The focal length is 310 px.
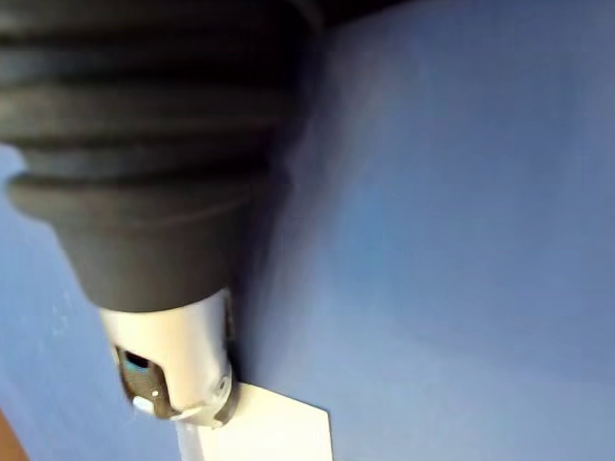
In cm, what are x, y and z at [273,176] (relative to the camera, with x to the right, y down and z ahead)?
(-1.6, -2.4, 14.2)

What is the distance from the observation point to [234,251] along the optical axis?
0.096 metres

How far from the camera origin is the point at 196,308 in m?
0.127

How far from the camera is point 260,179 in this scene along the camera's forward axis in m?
0.089

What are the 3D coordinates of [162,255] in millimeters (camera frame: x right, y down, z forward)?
(-37, 6, 79)

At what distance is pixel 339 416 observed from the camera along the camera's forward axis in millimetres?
145

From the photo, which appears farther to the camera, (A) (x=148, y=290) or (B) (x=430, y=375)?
(B) (x=430, y=375)

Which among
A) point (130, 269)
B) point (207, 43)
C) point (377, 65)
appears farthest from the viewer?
point (377, 65)

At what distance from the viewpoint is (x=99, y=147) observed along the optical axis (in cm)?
6.1

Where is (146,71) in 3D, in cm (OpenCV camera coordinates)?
(-2.8, -2.8, 5.6)

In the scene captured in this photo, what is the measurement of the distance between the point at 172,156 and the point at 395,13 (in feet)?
0.330

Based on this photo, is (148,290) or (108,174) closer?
(108,174)

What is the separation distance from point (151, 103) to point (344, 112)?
0.283 ft

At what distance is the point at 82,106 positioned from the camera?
58mm

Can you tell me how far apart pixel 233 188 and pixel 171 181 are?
16 millimetres

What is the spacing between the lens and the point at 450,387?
124mm

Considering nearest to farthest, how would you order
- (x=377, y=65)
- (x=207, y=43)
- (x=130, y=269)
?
(x=207, y=43), (x=130, y=269), (x=377, y=65)

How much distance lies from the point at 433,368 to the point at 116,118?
134 millimetres

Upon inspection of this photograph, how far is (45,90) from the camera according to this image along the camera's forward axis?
0.058 metres

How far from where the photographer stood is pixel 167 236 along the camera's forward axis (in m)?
0.075

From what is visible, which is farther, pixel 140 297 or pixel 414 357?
pixel 414 357

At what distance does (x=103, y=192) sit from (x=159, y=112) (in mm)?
21
